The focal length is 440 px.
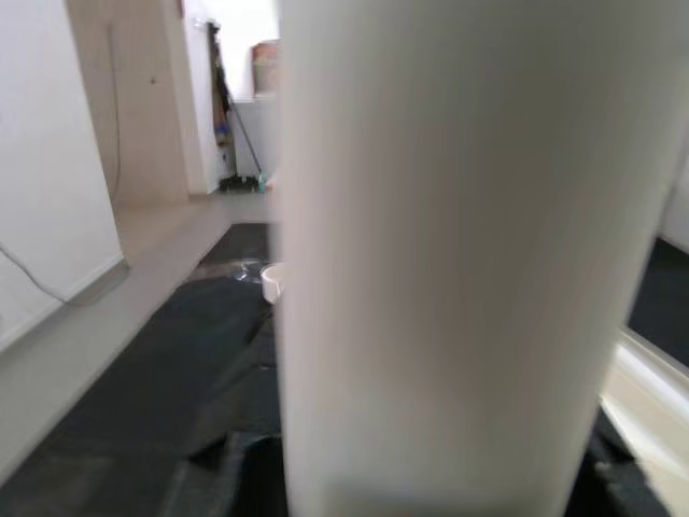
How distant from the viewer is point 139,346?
46.6 cm

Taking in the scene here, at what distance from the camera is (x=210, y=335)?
484mm

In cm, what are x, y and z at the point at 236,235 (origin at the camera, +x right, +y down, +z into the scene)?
(-19.4, -3.3, 77.4)

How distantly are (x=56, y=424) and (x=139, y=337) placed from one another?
5.06 inches

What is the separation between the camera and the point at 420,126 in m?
0.04

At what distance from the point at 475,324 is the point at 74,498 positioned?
362 millimetres

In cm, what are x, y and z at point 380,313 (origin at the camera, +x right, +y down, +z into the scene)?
(0.4, 0.7, 5.3)

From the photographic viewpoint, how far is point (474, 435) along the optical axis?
0.06 metres

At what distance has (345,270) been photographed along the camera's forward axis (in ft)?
0.17

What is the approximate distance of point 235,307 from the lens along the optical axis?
0.54 m

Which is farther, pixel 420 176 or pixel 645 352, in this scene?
pixel 645 352

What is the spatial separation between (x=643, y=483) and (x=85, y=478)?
14.47 inches

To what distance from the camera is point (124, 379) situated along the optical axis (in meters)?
0.41

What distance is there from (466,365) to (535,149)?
27 mm

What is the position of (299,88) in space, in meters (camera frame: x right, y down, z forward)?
(-0.005, -0.019, 0.050)

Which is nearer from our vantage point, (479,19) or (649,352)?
(479,19)

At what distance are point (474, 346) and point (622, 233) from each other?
0.02m

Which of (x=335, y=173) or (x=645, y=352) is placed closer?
(x=335, y=173)

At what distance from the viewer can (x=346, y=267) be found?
0.05 m

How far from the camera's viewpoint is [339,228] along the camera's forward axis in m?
0.05
